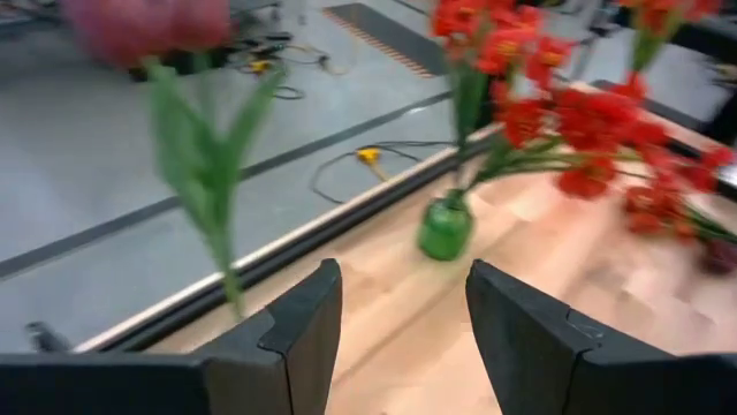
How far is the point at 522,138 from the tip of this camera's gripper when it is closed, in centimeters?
19.5

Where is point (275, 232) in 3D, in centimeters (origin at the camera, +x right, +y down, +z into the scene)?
(-41.0, 9.1, 159.6)

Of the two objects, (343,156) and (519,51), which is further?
(343,156)

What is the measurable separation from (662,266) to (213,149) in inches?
21.71

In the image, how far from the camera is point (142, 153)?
181.3cm

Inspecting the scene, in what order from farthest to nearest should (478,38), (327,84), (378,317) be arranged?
(327,84) → (378,317) → (478,38)

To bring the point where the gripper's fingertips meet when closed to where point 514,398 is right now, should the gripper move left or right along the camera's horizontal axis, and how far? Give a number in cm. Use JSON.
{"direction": "right", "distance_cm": 2.0}

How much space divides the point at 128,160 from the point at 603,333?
6.909 ft

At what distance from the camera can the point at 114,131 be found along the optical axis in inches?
75.26

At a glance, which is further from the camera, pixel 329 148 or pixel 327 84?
pixel 327 84

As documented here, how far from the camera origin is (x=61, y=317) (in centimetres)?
123.2

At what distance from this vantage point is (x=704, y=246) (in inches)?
19.94

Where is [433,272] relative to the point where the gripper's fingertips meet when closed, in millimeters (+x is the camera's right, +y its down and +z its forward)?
(64, 54, 336)

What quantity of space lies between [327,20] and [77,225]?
2581 mm

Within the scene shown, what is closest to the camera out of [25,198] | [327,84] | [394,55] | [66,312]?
[66,312]

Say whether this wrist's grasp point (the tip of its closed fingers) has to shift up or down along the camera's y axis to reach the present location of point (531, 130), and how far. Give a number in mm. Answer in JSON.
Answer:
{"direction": "up", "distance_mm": 75}

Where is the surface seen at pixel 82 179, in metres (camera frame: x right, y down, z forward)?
(-1.303, -0.143, 1.661)

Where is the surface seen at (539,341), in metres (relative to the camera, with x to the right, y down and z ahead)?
(0.031, 0.024, 0.068)

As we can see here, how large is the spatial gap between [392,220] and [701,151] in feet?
1.960

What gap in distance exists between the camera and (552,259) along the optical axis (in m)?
0.474

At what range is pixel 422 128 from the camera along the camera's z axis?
220.7 cm

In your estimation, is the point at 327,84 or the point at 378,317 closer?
the point at 378,317

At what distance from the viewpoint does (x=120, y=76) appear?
228.4 centimetres

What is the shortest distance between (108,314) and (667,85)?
3.428 meters

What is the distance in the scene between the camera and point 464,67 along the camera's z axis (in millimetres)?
353

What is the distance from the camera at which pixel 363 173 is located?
1.901m

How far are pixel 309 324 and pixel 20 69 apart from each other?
123.72 inches
